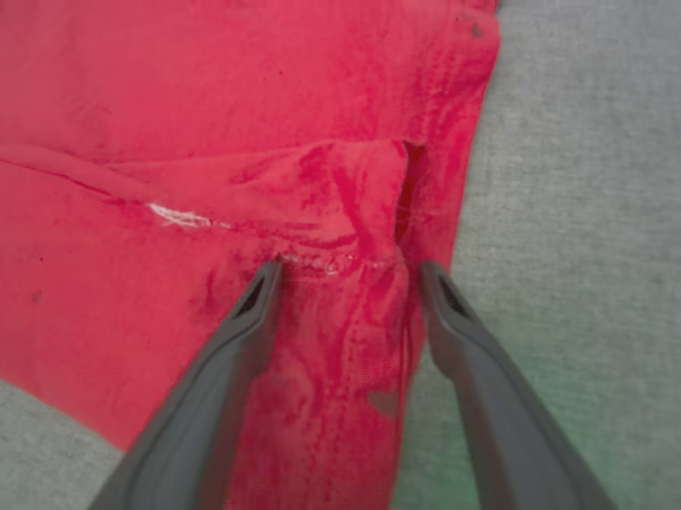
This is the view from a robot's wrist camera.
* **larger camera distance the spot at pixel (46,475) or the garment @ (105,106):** The garment @ (105,106)
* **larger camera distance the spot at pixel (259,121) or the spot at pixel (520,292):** The spot at pixel (259,121)
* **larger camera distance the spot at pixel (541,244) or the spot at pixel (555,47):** The spot at pixel (555,47)
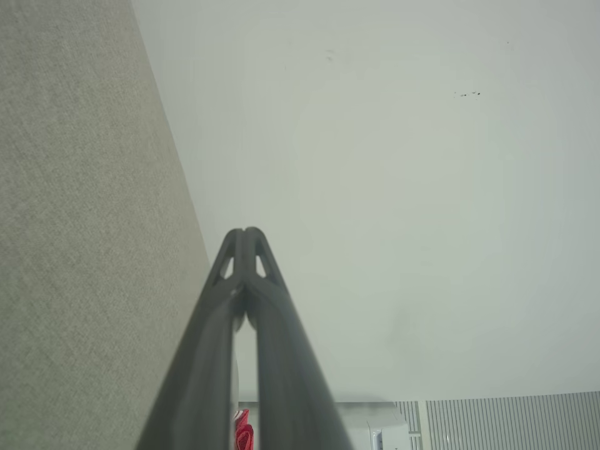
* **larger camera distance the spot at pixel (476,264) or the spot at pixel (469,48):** The spot at pixel (476,264)
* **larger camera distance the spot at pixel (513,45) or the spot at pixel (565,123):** The spot at pixel (565,123)
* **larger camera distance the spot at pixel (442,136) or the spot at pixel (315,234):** The spot at pixel (315,234)
